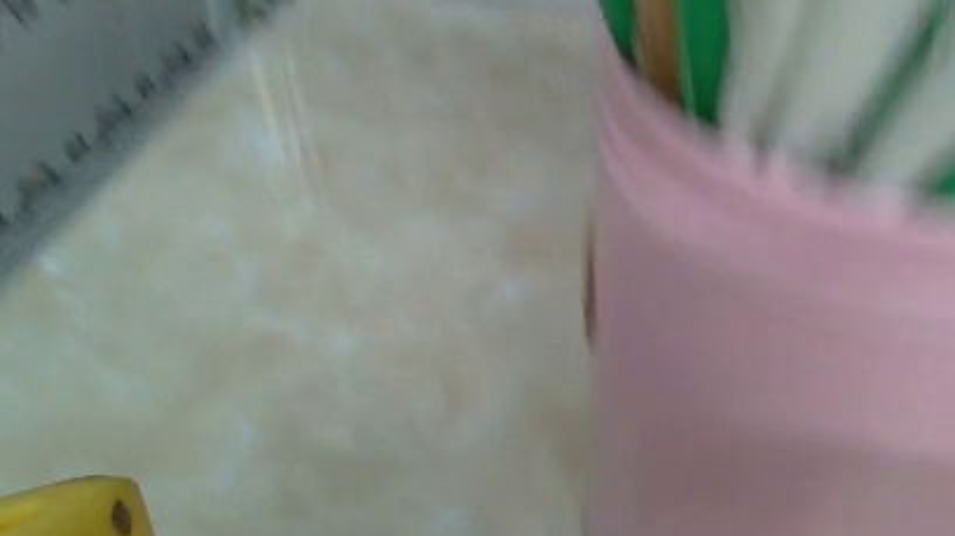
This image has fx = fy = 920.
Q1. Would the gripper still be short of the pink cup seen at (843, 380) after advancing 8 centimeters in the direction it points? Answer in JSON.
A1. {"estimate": false}

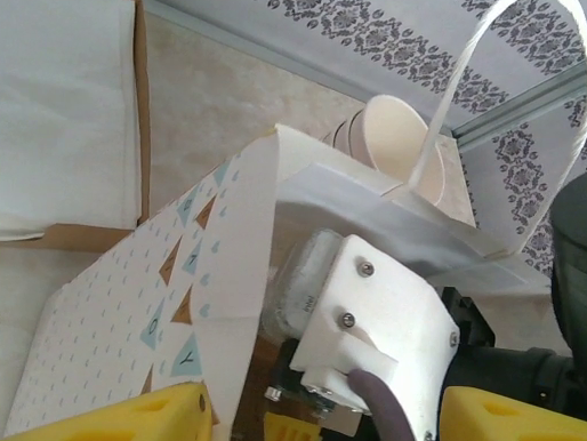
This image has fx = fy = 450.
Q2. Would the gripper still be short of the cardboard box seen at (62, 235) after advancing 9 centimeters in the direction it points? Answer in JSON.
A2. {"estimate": true}

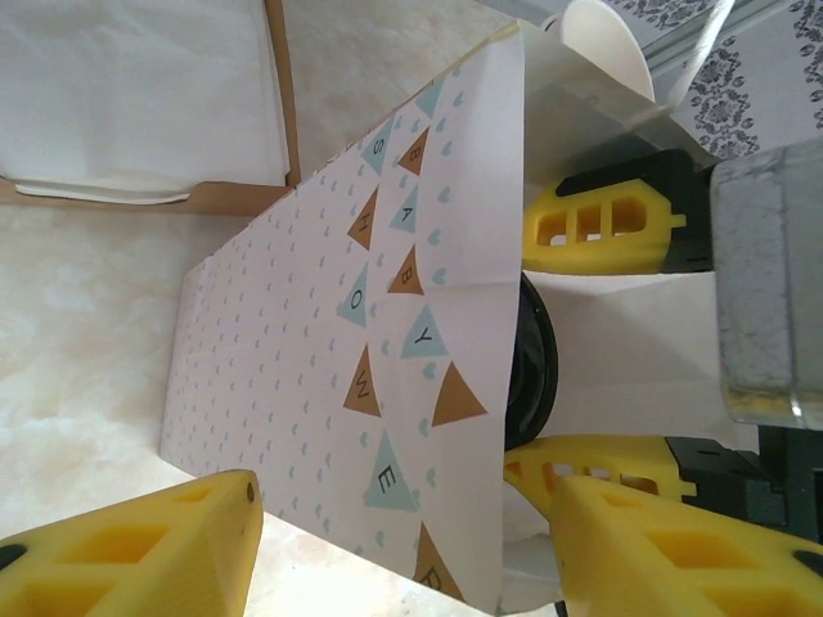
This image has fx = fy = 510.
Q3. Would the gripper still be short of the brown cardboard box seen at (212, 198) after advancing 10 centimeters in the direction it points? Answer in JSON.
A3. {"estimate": true}

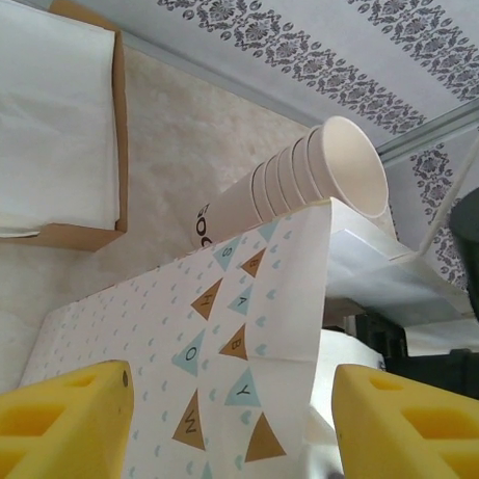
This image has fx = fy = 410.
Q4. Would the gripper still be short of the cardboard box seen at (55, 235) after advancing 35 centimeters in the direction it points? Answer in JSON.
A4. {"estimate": false}

